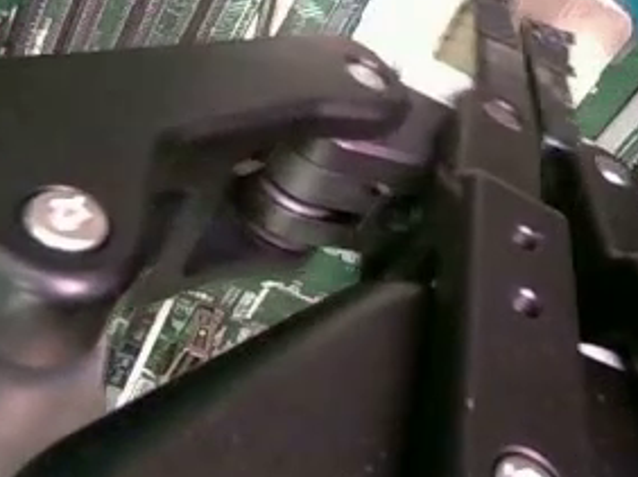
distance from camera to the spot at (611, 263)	0.10 m
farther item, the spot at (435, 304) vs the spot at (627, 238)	The spot at (627, 238)
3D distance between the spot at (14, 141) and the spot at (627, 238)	0.07 m
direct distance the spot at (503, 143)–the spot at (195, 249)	0.04 m
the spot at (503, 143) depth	0.11 m
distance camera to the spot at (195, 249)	0.11 m
